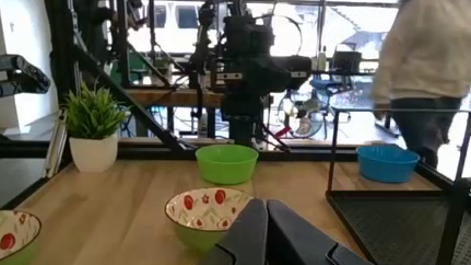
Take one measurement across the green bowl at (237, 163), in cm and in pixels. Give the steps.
Real span ≈ 10.4 cm
Edges: (198, 164), (255, 164)
Span in pixels = 255 − 198 = 57 px
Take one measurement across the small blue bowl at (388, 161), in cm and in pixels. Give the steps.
Real span ≈ 10.1 cm
Edges: (360, 164), (415, 164)
Span in pixels = 415 − 360 = 55 px
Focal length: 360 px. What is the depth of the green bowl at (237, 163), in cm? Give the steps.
Distance = focal length × real span ÷ span in pixels = 360 × 10.4 ÷ 57 = 65.7 cm
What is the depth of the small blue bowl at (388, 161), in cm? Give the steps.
Distance = focal length × real span ÷ span in pixels = 360 × 10.1 ÷ 55 = 66.1 cm
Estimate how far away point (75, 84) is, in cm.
70.5
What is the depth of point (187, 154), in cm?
78.1
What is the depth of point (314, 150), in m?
0.836
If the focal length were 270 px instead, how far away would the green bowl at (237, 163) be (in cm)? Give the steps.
Distance = focal length × real span ÷ span in pixels = 270 × 10.4 ÷ 57 = 49.3 cm
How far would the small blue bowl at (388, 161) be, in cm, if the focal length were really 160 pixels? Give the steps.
Distance = focal length × real span ÷ span in pixels = 160 × 10.1 ÷ 55 = 29.4 cm
